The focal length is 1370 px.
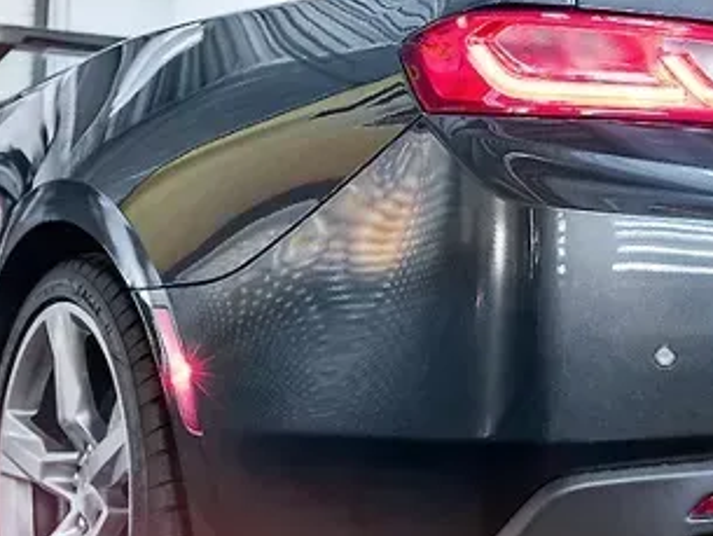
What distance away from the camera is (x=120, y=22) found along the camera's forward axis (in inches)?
497

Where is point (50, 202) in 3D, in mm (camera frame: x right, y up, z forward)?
(-439, 93, 1976)

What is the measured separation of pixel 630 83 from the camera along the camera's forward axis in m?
1.39

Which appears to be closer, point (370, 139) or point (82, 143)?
point (370, 139)

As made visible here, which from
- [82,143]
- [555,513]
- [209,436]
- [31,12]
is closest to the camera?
[555,513]

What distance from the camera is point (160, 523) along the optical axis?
5.34 ft

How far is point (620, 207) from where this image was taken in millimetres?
1312

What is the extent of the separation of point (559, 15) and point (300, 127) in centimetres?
32

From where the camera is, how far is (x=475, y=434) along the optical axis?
1.30m

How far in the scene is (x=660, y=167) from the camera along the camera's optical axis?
134 cm

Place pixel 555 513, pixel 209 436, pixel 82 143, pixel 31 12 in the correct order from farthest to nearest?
pixel 31 12
pixel 82 143
pixel 209 436
pixel 555 513

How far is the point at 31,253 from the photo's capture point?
2.10 meters

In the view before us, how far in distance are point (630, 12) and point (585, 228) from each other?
9.9 inches

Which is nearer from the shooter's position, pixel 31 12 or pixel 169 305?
pixel 169 305

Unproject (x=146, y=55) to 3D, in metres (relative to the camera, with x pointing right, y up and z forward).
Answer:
(-0.30, 0.30, 1.96)

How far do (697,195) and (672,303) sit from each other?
111 millimetres

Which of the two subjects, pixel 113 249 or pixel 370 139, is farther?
pixel 113 249

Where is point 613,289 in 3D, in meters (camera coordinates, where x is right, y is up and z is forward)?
(0.24, -0.02, 1.30)

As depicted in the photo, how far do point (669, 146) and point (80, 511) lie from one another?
97cm

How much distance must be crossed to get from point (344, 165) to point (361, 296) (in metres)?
0.15

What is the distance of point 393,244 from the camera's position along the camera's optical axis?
138 centimetres

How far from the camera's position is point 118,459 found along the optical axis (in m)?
1.78

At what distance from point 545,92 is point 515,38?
7 cm
